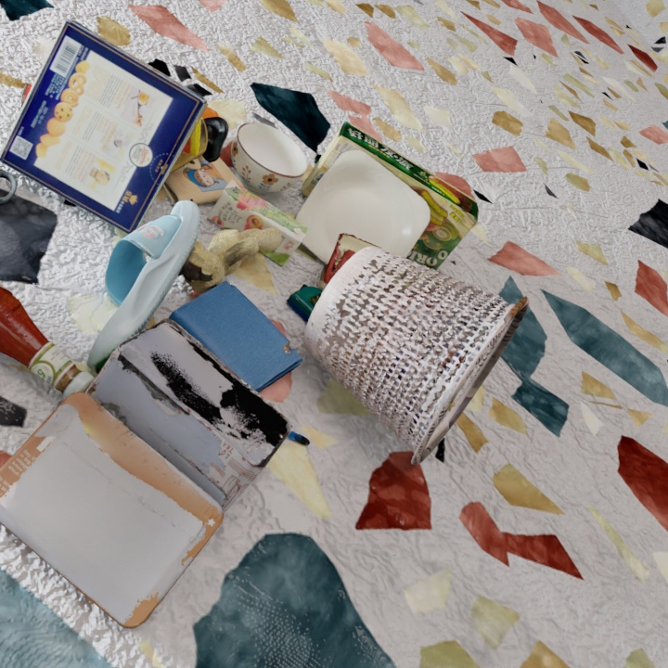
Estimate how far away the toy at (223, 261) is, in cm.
104.6
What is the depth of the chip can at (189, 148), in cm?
104.8
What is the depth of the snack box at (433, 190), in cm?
125.8
